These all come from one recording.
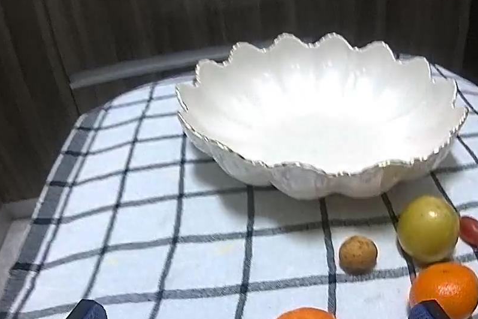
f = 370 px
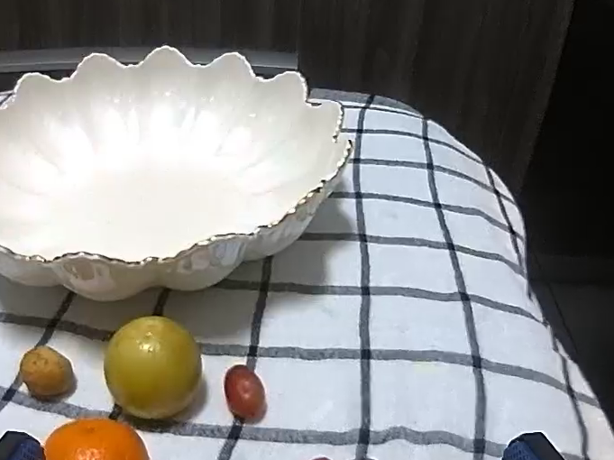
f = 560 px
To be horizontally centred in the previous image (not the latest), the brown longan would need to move left.
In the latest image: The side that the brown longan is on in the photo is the left.
